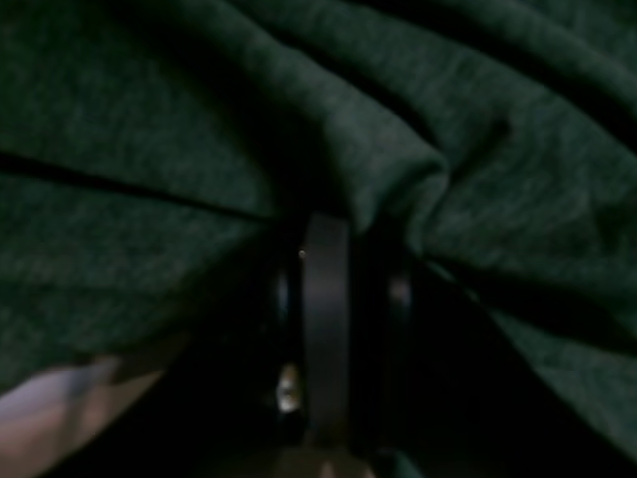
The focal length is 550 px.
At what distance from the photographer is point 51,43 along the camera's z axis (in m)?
0.11

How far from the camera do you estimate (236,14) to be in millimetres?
103

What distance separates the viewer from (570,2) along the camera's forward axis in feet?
0.34

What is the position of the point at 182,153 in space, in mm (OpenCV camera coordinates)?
(-25, -16, 107)

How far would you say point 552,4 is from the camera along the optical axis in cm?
10.4

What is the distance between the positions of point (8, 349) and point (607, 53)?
0.13 m

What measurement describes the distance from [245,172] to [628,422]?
9.0 centimetres

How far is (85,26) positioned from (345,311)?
0.07 meters

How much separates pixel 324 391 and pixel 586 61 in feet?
0.25

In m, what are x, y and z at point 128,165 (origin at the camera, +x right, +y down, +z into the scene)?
(-0.035, -0.013, 0.107)

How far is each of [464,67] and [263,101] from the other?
0.04 m

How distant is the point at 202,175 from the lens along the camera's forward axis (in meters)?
0.11

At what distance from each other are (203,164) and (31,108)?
0.03 metres

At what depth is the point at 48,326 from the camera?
113 mm

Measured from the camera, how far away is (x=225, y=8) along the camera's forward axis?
103mm

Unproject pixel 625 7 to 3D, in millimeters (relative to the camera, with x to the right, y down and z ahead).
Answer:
(58, -43, 103)

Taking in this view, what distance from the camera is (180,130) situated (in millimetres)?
107

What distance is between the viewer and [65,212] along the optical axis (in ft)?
0.36
